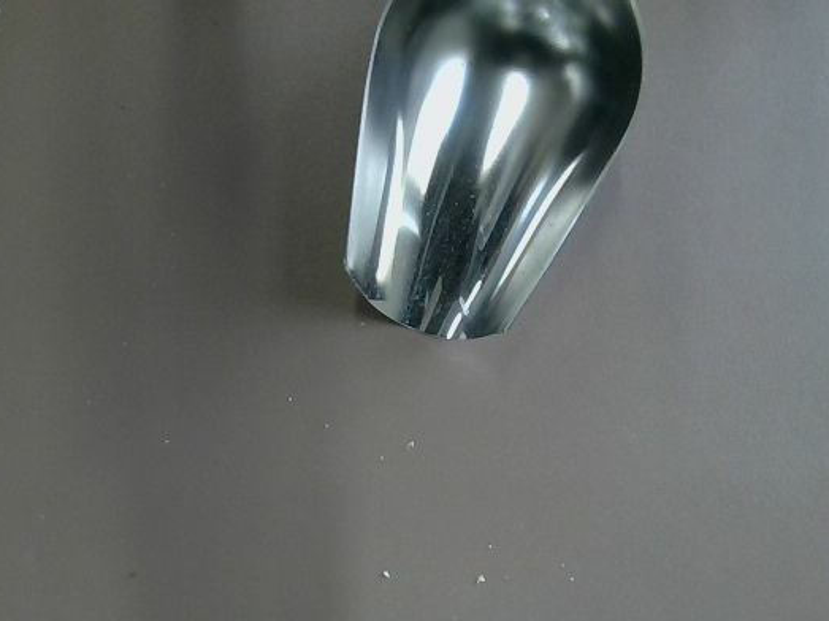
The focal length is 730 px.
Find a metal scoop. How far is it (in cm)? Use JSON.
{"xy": [498, 102], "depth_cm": 28.0}
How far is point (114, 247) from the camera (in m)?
0.303
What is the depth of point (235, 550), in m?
0.308
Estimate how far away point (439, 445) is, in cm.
30.7
